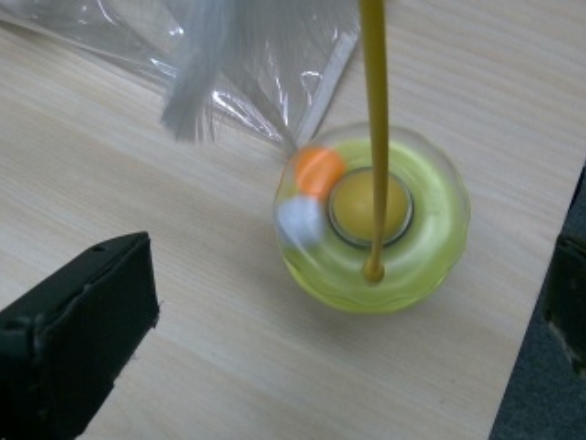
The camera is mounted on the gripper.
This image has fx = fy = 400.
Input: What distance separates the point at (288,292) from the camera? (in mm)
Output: Estimated at 217 millimetres.
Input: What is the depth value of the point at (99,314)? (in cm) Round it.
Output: It's about 7 centimetres away.
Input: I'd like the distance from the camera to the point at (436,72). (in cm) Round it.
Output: 24 centimetres or so.
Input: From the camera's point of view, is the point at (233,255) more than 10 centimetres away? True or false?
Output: true
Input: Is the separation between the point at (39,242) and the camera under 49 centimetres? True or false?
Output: true
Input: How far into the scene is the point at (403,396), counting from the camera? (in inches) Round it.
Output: Somewhere near 8 inches.
